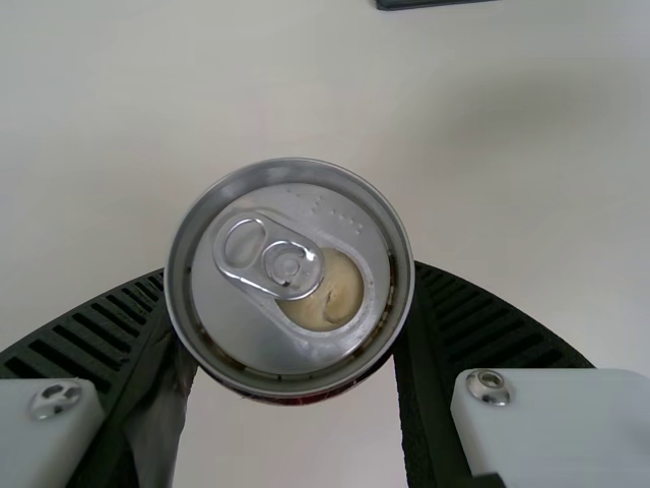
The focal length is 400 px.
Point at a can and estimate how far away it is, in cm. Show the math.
Pixel: (240, 320)
Endpoints: (234, 390), (345, 169)
Span in pixels = sqrt((345 - 234)^2 + (390 - 169)^2) = 247 px
True span ≈ 6.2 cm
Depth = focal length * true span / span in pixels = 400 * 6.2 / 247 = 10.0 cm
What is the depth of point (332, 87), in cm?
34.7
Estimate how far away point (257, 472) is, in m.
0.25
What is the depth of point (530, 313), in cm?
29.1
